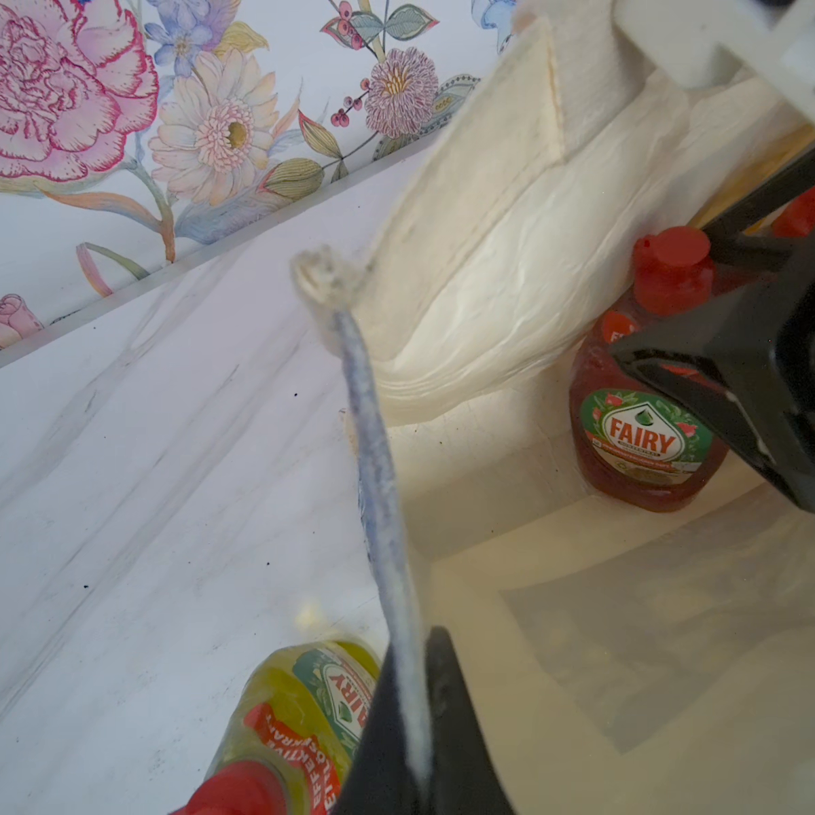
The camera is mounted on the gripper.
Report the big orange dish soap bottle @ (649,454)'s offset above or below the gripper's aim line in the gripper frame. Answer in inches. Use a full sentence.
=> The up/down move of the end effector in its own frame that lines it up with the big orange dish soap bottle @ (649,454) is 2.0 inches down.
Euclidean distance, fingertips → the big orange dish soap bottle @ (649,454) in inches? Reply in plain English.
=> Straight-line range from the fingertips to the big orange dish soap bottle @ (649,454): 7.9 inches.
